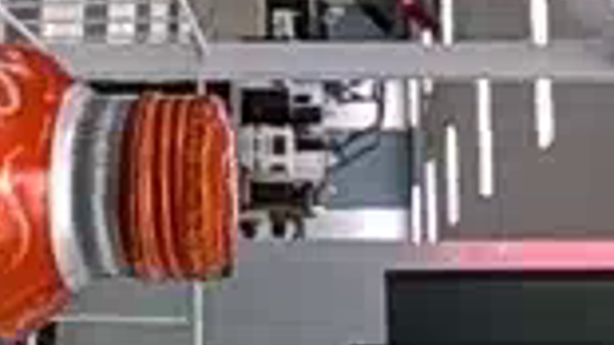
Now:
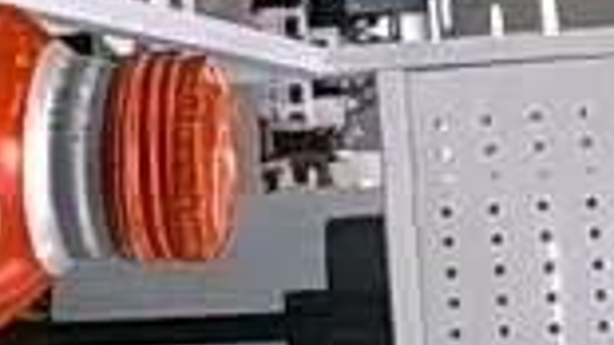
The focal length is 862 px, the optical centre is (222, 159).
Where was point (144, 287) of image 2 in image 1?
[164, 330]
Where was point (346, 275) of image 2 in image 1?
[413, 332]
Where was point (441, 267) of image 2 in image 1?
out of view
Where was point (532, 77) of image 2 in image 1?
out of view
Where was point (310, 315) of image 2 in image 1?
out of view
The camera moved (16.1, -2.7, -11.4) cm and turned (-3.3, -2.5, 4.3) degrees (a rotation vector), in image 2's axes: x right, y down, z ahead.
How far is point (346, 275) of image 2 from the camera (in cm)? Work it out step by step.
In image 1: (413, 332)
Lens distortion: small
Corrected for the turn = (413, 332) rotated by (3.3, 2.5, -4.3) degrees = (462, 266)
Shift in x = 462 - 346 = 116 px
Pixels from centre = 462 - 222 = 240 px
Depth = (focal length * move right - pixels from centre * move ahead) / shift = (862 * 16.1 - 240 * (-11.4)) / 116 = (13878.2 - (-2736)) / 116 = 16614.2 / 116 = 143.2 cm
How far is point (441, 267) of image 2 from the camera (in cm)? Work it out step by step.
In image 1: out of view, so can't triangulate
Depth by eye ~ 46.0 cm
